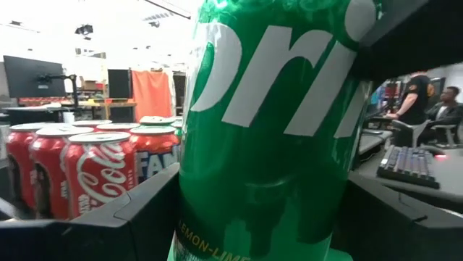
the red Coca-Cola can at (118, 126) distance along gripper axis (centimetres): 21
finger alignment to the green Sprite can at (275, 97) (centimetres; count right and down as positive): [0, -4]
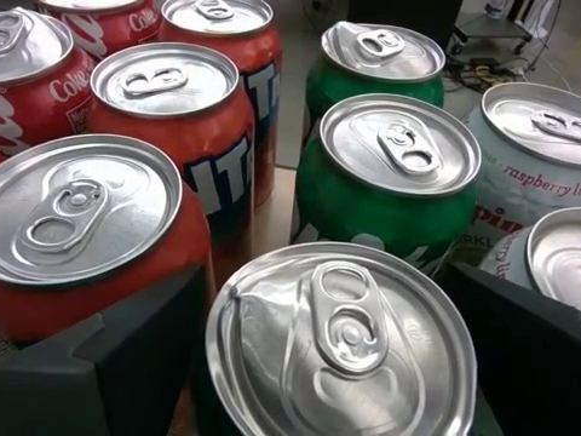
the red Coca-Cola can at (4, 68) distance along gripper axis (centimetres): 5
finger alignment to the green can at (389, 162) (centimetres; count right and down as positive): [2, -3]
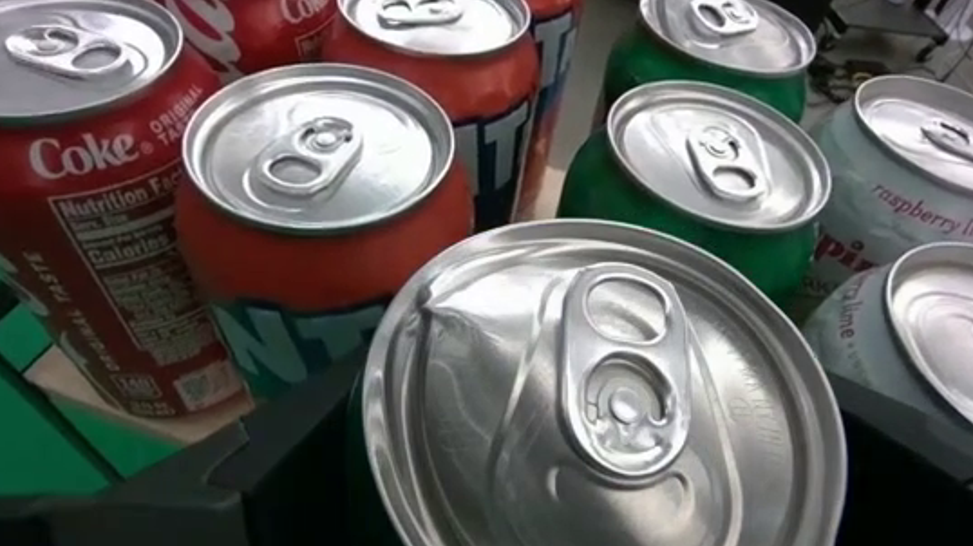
the red Coca-Cola can at (80, 82) distance along gripper axis (centimetres): 3
finger alignment to the red Coca-Cola can at (80, 82) (centimetres; count right and down as positive): [-10, -5]
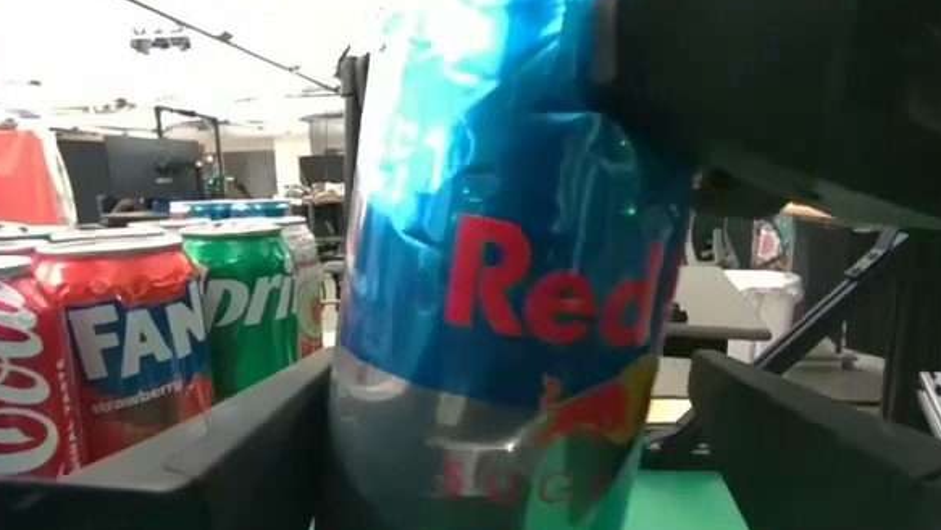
the red Coca-Cola can at (15, 398) distance along gripper axis (centimetres): 3
finger alignment to the red Coca-Cola can at (15, 398) (centimetres; positive means right and down): [-15, 3]
